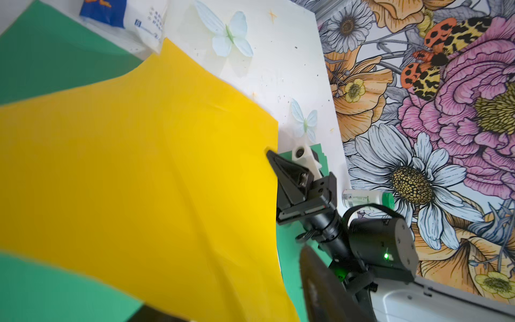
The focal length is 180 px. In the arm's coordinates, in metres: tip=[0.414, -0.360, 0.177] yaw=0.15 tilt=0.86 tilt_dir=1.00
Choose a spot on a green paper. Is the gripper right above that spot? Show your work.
Green paper: pixel (288, 248)
Where the gripper would land: (171, 215)
Error right in the image ≈ 0.215 m
Error up in the image ≈ -0.080 m
Image right, in the arm's axes = (cos(yaw), sin(yaw)) = (cos(0.15), sin(0.15)) = (0.989, 0.149)
Image up, in the arm's axes = (-sin(yaw), cos(yaw)) = (-0.149, 0.989)
Move = error right · image right + error up · image up = 0.215 · (0.989, 0.149) + (-0.080) · (-0.149, 0.989) = (0.225, -0.047) m
Target = tip + move = (0.414, -0.360) + (0.225, -0.047) = (0.639, -0.407) m
Distance to move = √(0.225² + (-0.047)²) = 0.230 m
Lined up (within 0.02 m)? 0.230 ≥ 0.02, so no
